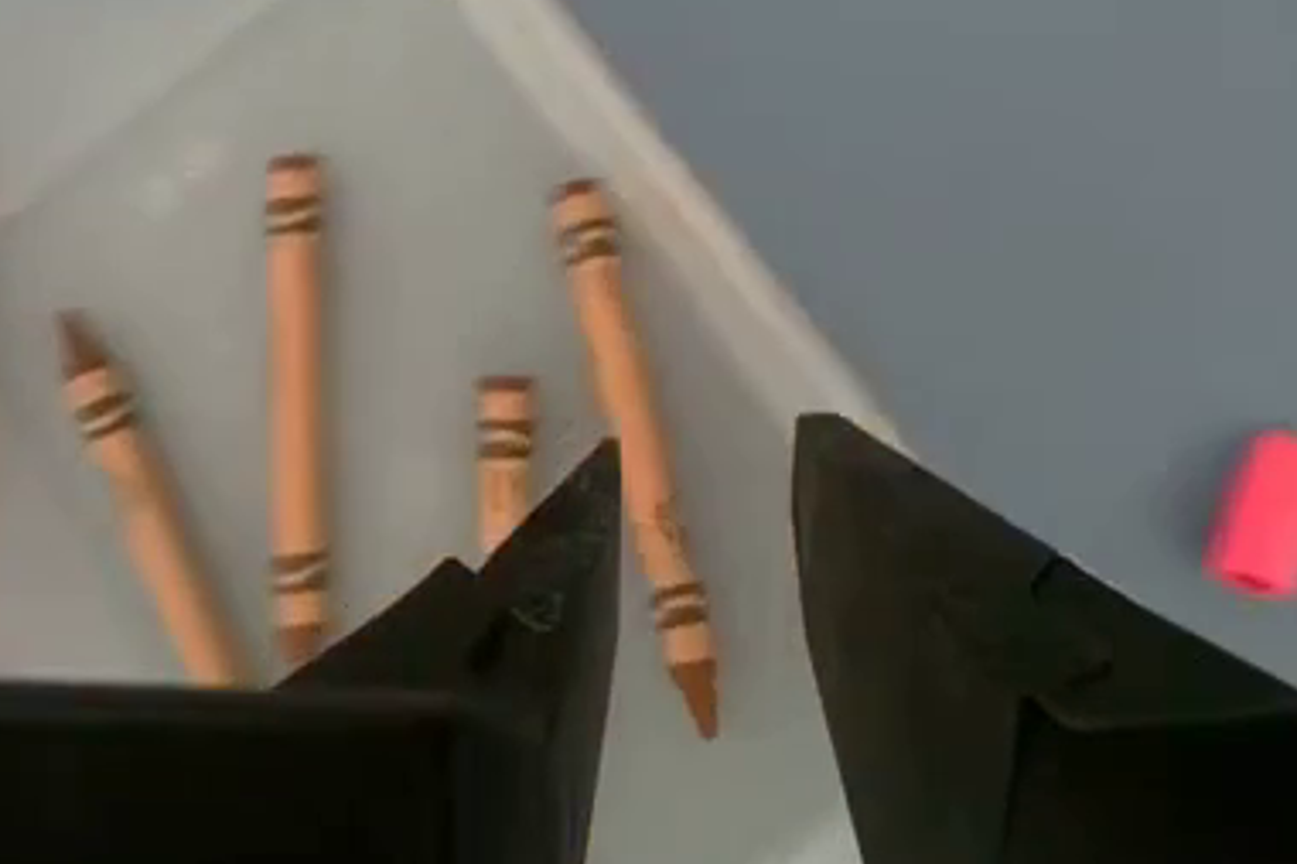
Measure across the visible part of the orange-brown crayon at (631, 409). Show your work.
Physical size ≈ 9.4 cm
Edges: (574, 182), (714, 731)
Size in pixels = √((714 − 574)² + (731 − 182)²) = 567 px
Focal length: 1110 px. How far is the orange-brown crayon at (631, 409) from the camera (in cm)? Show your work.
Distance = focal length × physical size / size in pixels = 1110 × 9.4 / 567 = 18.4 cm
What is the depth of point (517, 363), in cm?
19.3
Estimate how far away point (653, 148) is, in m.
0.190
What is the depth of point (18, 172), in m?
0.202
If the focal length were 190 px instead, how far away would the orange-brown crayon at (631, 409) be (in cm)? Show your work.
Distance = focal length × physical size / size in pixels = 190 × 9.4 / 567 = 3.1 cm
